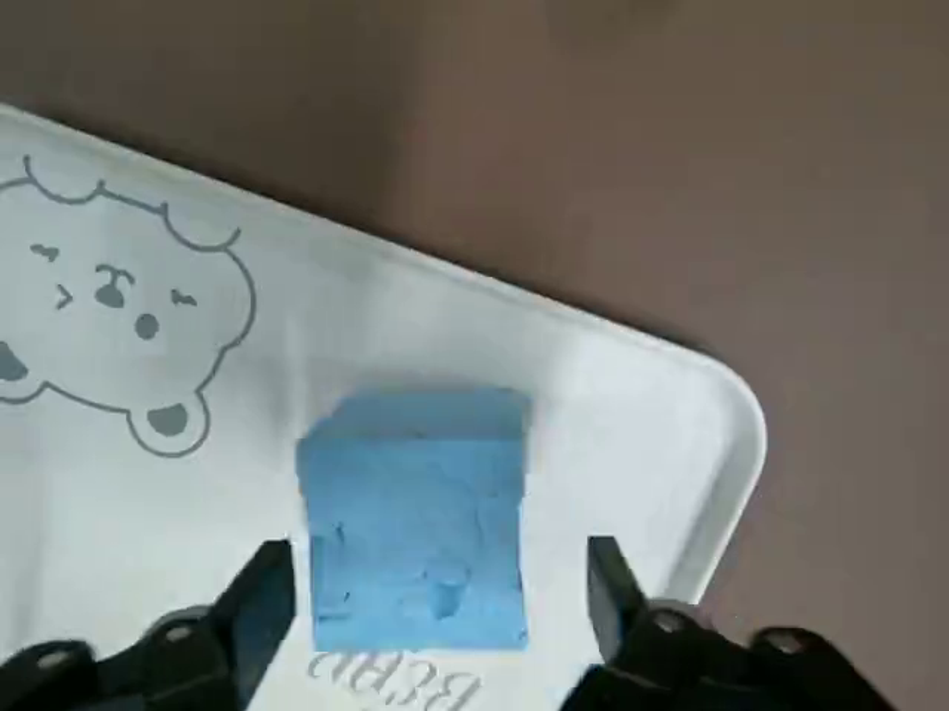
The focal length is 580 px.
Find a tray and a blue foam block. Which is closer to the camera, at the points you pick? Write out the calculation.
Tray: pixel (189, 319), depth ≈ 20.0 cm
Blue foam block: pixel (409, 474), depth ≈ 14.6 cm
Comparison: 14.6 < 20.0
Closer to the camera: blue foam block
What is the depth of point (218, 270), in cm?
19.7
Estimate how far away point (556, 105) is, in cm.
18.4
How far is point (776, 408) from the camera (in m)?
0.196
